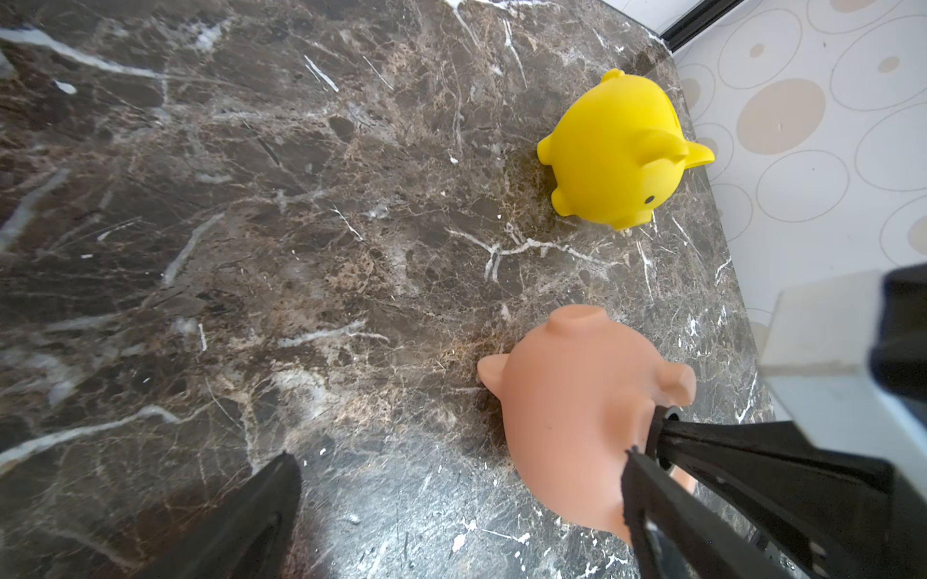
If a level laser beam moves downward across the image from its top, which of the peach-pink plastic piggy bank at (581, 382) or the yellow plastic piggy bank at (619, 153) does it cross first?
a: the yellow plastic piggy bank
b: the peach-pink plastic piggy bank

a

Which gripper side, right or left, should face away from the yellow plastic piggy bank at (619, 153) for a sideways push, as the camera sees it?
a: left
b: right

a

Under the convention that brightness falls off with distance from the lens in a depth image, which object shows up more dimly, the yellow plastic piggy bank at (619, 153) or the peach-pink plastic piggy bank at (581, 382)?
a: the peach-pink plastic piggy bank
b: the yellow plastic piggy bank

b

Would the yellow plastic piggy bank at (619, 153) mostly fit inside a crop of the image's left half?
a: yes
b: no

b

If the photo were rotated 90 degrees clockwise, which would be further right: the peach-pink plastic piggy bank at (581, 382) or the yellow plastic piggy bank at (619, 153)?
a: the yellow plastic piggy bank
b: the peach-pink plastic piggy bank

a

